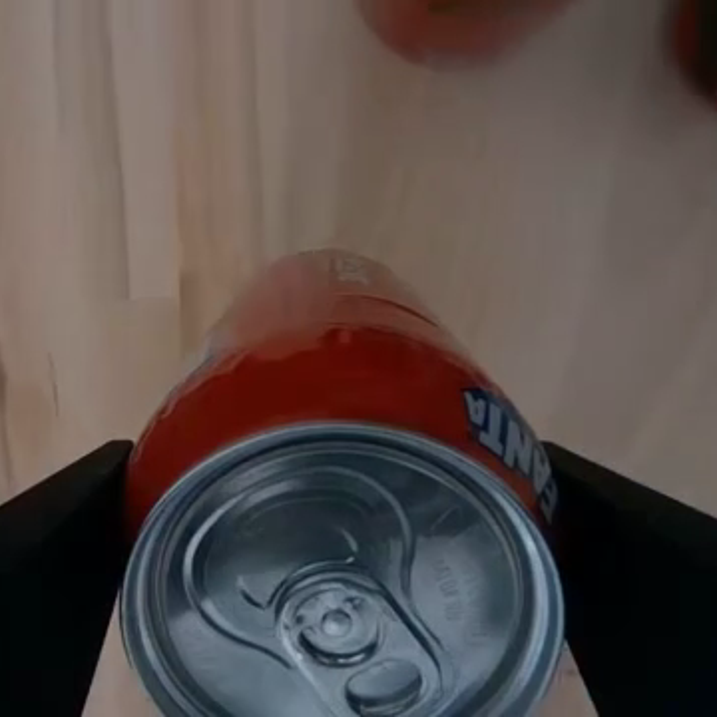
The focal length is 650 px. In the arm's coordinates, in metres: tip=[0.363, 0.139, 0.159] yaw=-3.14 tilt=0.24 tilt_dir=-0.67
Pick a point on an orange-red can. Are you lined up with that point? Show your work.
Orange-red can: pixel (325, 401)
Spot straight below the gripper: (329, 477)
Error right in the image ≈ 0.003 m
Error up in the image ≈ 0.020 m
Image right, in the arm's axes = (cos(yaw), sin(yaw)) = (cos(-3.14), sin(-3.14)) = (-1.000, -0.002)
Image up, in the arm's axes = (-sin(yaw), cos(yaw)) = (0.002, -1.000)
Move = error right × image right + error up × image up = 0.003 × (-1.000, -0.002) + 0.020 × (0.002, -1.000) = (-0.003, -0.020) m
New position = tip + move = (0.363, 0.139) + (-0.003, -0.020) = (0.360, 0.119) m
Length of the move = √((-0.003)² + (-0.020)²) = 0.02022 m
Lined up (within 0.02 m)? 0.02022 ≥ 0.02, so no
